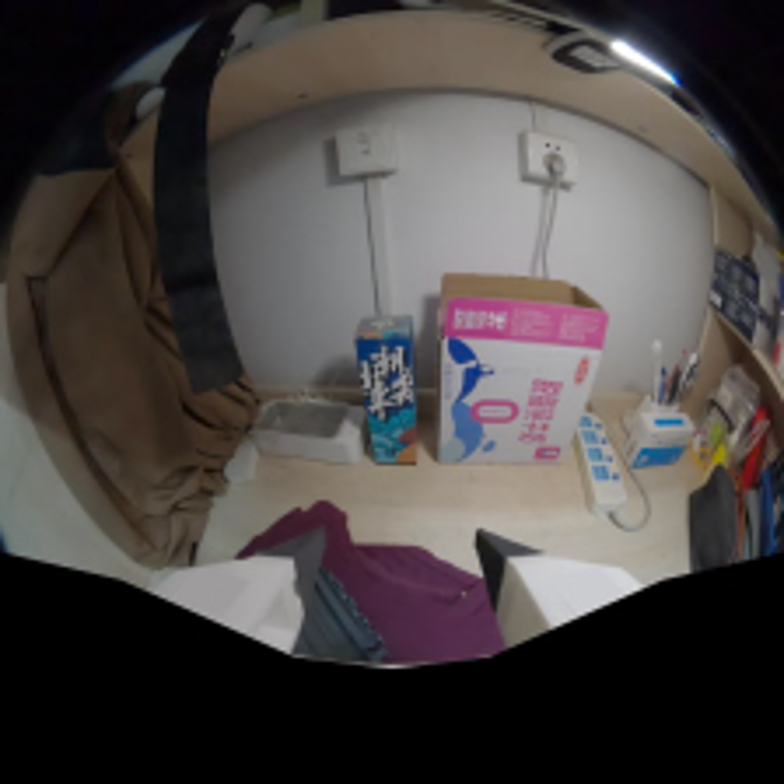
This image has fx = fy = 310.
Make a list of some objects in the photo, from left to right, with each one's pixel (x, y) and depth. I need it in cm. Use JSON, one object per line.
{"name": "white wall socket", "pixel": [362, 148], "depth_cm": 35.4}
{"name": "blue carton", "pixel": [383, 348], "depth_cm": 37.4}
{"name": "purple cloth", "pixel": [425, 607], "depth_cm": 30.1}
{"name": "white power strip", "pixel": [603, 481], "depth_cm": 38.1}

